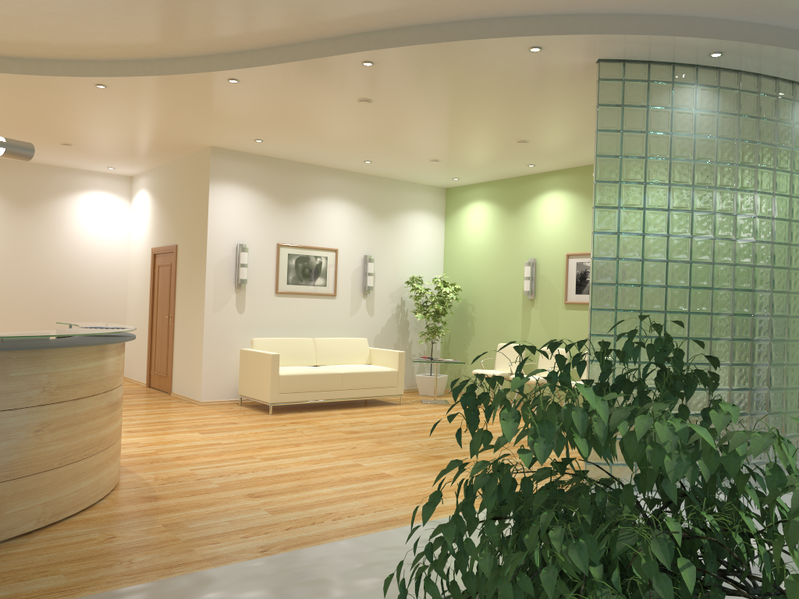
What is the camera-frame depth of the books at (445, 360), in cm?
992.6
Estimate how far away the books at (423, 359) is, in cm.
1001.8
